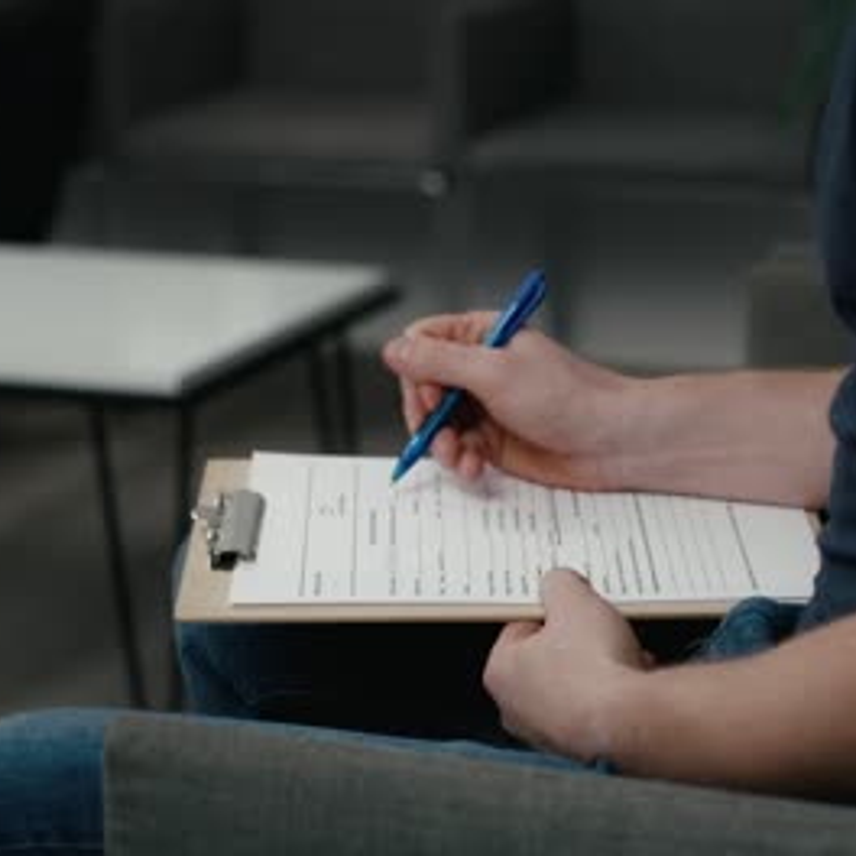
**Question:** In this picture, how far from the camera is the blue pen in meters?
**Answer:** 1.76 metres.

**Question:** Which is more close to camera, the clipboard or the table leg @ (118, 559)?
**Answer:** The clipboard.

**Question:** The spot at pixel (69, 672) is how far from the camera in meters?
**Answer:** 2.92 metres.

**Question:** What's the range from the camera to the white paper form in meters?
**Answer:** 1.66 metres.

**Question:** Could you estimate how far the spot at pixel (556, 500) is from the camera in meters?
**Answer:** 1.74 metres.

